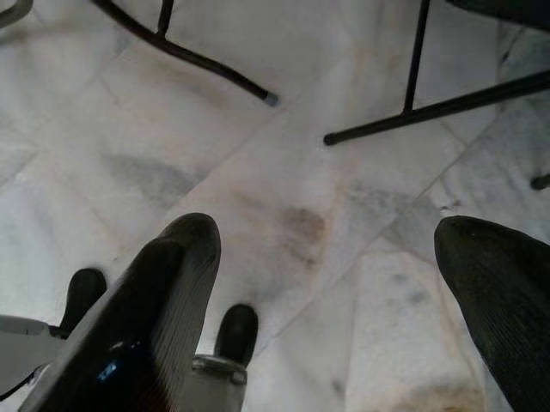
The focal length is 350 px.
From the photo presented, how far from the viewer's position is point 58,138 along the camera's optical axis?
706 millimetres

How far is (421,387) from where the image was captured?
0.64 m

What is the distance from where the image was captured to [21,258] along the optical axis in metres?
0.67

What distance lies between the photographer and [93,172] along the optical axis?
693 mm

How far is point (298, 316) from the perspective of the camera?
654 mm

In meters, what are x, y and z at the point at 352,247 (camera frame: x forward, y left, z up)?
(0.672, -0.151, -0.085)

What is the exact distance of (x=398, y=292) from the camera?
0.66 meters

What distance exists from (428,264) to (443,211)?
11.1cm

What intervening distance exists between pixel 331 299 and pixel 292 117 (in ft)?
1.22

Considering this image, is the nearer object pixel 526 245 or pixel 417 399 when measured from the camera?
pixel 526 245

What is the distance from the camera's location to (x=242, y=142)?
70.3 centimetres

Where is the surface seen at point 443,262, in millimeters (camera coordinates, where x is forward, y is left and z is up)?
(98, -48, -16)

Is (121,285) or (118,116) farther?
(118,116)

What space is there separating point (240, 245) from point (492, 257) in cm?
61.4

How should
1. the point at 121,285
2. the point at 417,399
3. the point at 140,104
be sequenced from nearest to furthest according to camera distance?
1. the point at 121,285
2. the point at 417,399
3. the point at 140,104

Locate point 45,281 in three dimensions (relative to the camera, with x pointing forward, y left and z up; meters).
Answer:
(0.663, 0.441, -0.148)

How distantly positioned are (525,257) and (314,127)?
0.66 meters

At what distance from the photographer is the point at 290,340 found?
2.124 feet

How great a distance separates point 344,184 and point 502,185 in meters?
0.32

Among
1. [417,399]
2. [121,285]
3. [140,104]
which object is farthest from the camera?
[140,104]

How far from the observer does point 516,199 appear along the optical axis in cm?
69.0

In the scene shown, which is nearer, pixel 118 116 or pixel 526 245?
pixel 526 245

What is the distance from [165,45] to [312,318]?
55.2 cm
